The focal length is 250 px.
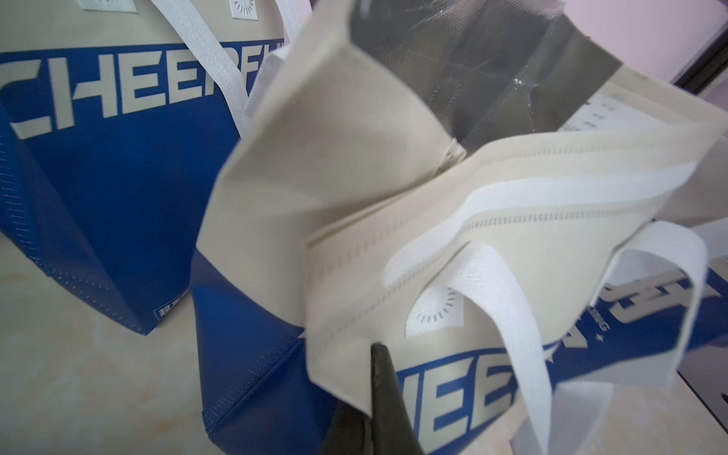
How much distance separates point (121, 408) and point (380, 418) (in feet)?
0.74

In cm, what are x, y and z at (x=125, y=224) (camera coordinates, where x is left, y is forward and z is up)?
(14.6, 15.4, -0.3)

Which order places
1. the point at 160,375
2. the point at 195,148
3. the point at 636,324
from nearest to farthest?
the point at 195,148 < the point at 160,375 < the point at 636,324

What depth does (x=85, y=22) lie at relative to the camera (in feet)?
0.37

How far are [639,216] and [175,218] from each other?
25.6 cm

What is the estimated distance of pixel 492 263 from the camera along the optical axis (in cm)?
8.4

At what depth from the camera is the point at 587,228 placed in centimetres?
9.7

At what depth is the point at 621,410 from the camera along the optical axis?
30.1 cm

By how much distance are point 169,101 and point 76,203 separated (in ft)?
0.23

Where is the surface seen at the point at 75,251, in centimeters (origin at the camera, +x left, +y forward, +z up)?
(16.4, 14.3, -1.7)

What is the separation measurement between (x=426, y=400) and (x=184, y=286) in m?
0.21

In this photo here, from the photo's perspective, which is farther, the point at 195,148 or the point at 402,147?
the point at 195,148

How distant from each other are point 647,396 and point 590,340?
0.616ft

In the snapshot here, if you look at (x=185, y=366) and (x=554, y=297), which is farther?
(x=185, y=366)

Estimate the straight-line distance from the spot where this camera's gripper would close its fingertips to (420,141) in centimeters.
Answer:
7.6

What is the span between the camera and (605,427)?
0.28m

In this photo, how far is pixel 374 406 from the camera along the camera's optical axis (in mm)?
67

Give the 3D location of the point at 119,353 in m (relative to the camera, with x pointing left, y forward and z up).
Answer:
(0.193, 0.198, -0.099)

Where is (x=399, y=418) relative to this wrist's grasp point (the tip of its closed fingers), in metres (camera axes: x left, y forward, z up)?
(-0.008, -0.032, 0.004)

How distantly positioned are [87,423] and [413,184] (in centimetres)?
26.3

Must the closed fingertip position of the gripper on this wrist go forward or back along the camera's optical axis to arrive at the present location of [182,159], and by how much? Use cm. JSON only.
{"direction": "forward", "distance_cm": 7.4}

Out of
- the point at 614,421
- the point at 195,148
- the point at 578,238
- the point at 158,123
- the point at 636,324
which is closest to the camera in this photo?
the point at 578,238

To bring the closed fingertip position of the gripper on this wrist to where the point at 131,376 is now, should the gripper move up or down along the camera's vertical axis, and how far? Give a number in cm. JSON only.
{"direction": "down", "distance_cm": 6.2}

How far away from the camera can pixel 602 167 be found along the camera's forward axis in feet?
0.29

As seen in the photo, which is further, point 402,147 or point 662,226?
point 662,226

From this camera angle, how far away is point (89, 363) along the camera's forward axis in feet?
0.62

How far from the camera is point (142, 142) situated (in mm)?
147
